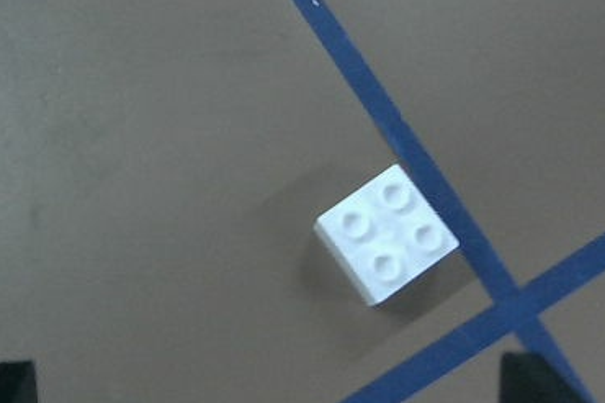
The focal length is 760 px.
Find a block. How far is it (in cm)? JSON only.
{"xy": [389, 235], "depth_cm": 23.8}
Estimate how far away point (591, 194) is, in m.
0.260
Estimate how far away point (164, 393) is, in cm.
24.6
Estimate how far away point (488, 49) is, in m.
0.277
